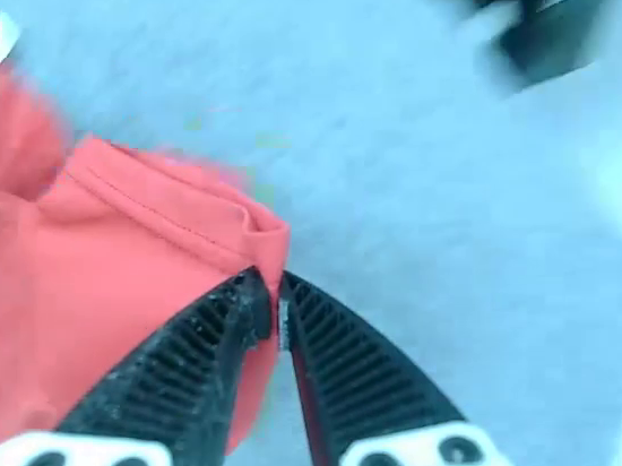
**Question:** From the camera, how far is the point at column 552, row 268?
**Answer:** 0.447 m, roughly.

**Question:** Depth-wise, the point at column 102, row 98 or the point at column 424, row 333: which comes first?
**Answer:** Going with the point at column 102, row 98.

**Question:** Is the camera more than 0.1 m away from the point at column 212, row 160?
**Answer:** yes

